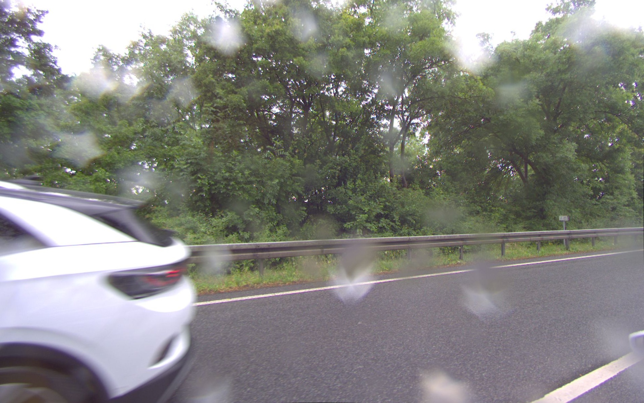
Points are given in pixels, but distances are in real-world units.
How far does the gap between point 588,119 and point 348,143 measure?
16525mm

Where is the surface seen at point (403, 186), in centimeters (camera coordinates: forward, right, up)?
(1407, 338, 71)

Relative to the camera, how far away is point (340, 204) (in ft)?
35.2

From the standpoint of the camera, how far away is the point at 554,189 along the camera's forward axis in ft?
58.7

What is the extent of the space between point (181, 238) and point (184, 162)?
809cm

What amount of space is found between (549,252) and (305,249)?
8.71 metres

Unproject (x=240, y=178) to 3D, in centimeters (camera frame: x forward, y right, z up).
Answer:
(884, -225, 65)

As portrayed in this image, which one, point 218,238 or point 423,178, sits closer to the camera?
point 218,238

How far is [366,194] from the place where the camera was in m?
11.9

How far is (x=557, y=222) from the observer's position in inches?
635

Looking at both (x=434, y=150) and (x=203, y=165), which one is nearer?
(x=203, y=165)

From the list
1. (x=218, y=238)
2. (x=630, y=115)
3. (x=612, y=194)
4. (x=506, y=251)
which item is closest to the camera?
(x=218, y=238)

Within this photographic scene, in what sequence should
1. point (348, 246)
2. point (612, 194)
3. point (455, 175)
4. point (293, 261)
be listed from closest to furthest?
point (348, 246) → point (293, 261) → point (455, 175) → point (612, 194)

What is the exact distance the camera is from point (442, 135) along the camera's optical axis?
61.3 feet

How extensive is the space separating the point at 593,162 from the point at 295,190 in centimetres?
2088

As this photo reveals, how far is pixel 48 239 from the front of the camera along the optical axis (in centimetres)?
170

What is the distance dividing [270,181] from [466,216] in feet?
28.7

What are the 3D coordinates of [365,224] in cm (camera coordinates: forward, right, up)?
(1019, 126, -60)

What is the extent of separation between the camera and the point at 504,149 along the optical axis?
60.4 ft

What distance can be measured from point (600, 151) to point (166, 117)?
22833mm

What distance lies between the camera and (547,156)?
14.5 meters

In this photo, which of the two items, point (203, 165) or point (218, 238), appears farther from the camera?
point (203, 165)

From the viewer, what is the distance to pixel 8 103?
817cm
